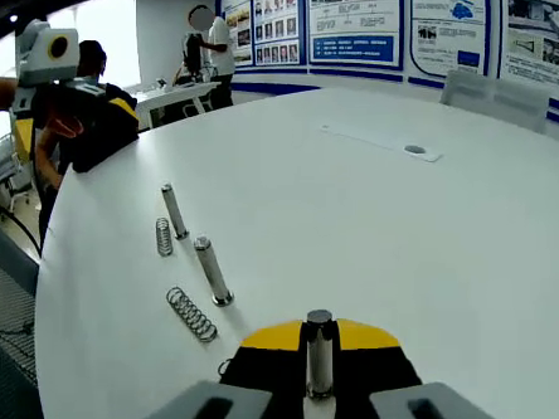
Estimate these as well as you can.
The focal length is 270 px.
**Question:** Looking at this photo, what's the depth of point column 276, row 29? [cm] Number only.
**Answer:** 288.5

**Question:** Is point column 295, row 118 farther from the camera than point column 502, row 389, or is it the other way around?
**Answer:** point column 295, row 118

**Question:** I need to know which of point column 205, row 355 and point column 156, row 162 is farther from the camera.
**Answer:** point column 156, row 162

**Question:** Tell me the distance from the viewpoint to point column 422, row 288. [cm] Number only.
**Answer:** 17.9

